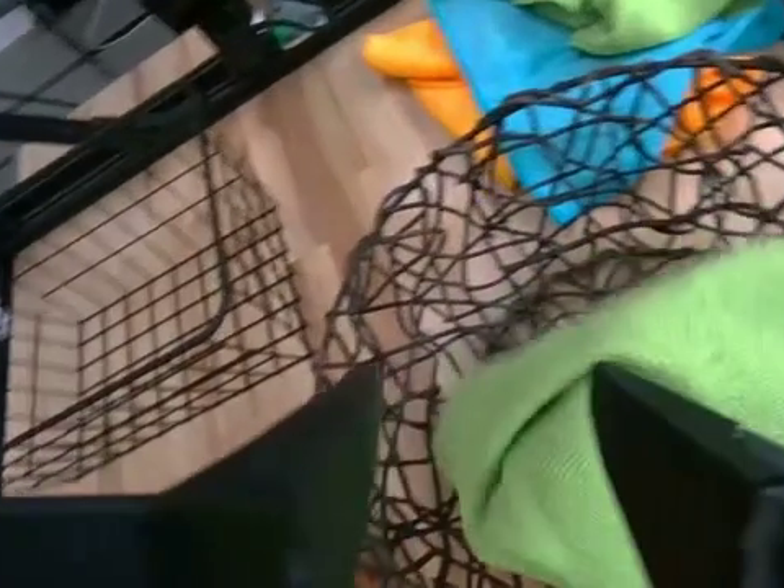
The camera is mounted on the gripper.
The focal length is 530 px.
Question: Would the gripper fingertips be able to reach the blue towel at column 515, row 51 by moving at most 72 cm in a straight line? Reply YES or NO.
Answer: YES.

Question: which way vertically in the image should the gripper go to back away from the green towel at column 619, row 25, down or up?
Answer: Down.

Question: Must the green towel at column 619, row 25 go left or right to be in the horizontal centre of the picture?
Answer: Left.

